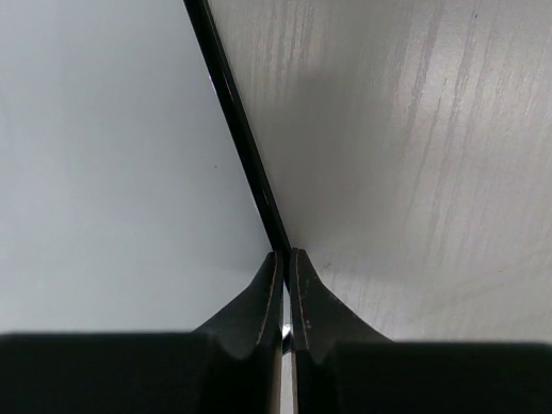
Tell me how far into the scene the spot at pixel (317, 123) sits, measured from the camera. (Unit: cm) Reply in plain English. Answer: The depth of the spot at pixel (317, 123) is 12.5 cm.
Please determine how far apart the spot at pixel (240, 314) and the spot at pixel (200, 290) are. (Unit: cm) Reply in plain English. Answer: The real-world distance between the spot at pixel (240, 314) and the spot at pixel (200, 290) is approximately 7.2 cm.
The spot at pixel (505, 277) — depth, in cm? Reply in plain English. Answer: Relative to the camera, the spot at pixel (505, 277) sits at a depth of 13.7 cm.
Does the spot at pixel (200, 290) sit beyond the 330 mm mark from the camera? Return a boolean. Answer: False
